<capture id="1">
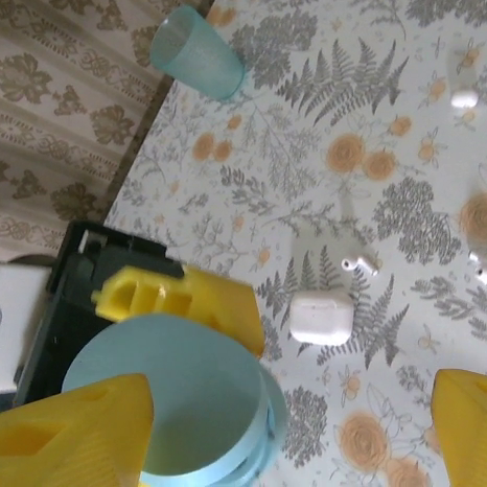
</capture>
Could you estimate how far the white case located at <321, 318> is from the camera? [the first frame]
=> 34.0 cm.
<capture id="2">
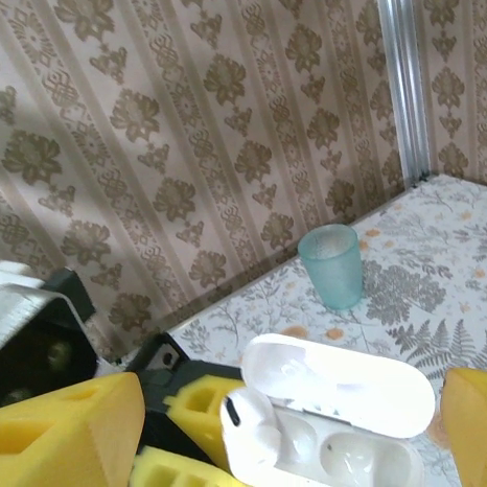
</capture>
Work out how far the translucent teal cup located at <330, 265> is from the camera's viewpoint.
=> 49.5 cm.
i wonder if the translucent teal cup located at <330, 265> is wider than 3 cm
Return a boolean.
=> True
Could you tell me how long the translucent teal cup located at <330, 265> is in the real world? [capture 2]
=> 11.3 cm.
